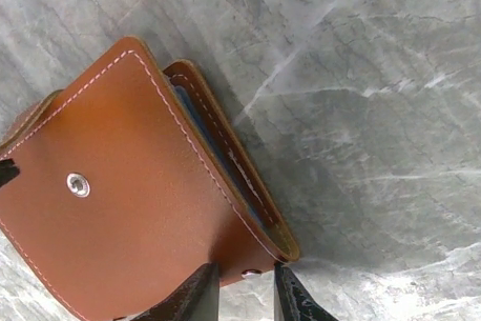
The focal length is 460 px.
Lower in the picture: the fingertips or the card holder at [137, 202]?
the fingertips
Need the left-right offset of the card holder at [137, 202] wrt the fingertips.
3.5 centimetres to the left
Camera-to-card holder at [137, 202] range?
14.7 centimetres
